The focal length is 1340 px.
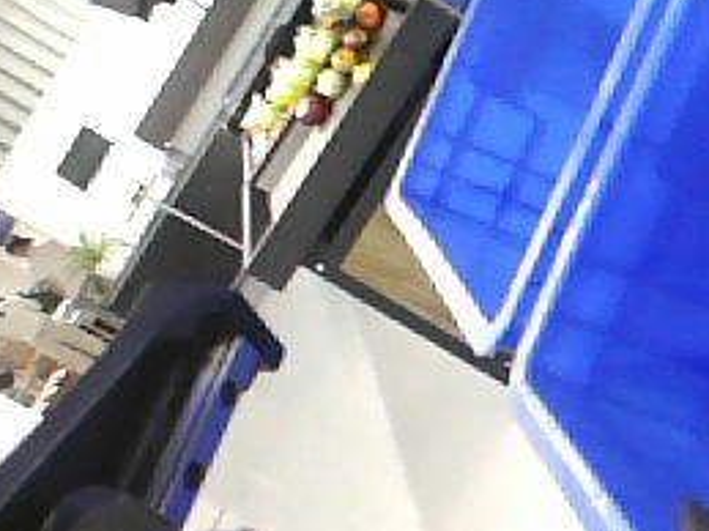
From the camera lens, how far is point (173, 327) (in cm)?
22.3

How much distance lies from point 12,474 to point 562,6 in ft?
2.750

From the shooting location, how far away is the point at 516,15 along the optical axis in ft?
3.233

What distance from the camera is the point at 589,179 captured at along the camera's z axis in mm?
559

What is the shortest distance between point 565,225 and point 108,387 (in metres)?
0.393

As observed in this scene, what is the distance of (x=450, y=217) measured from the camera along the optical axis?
100.2 centimetres

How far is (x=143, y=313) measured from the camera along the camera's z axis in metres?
0.227

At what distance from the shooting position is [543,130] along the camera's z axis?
3.288 ft

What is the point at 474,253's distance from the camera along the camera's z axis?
0.916m

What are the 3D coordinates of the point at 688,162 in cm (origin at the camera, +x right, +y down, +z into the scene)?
(13.8, -4.2, 54.7)

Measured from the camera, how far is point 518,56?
992mm

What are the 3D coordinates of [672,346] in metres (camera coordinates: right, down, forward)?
(0.135, 0.034, 0.565)

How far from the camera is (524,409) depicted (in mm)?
556

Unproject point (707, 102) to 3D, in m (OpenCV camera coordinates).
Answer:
(0.144, -0.067, 0.542)
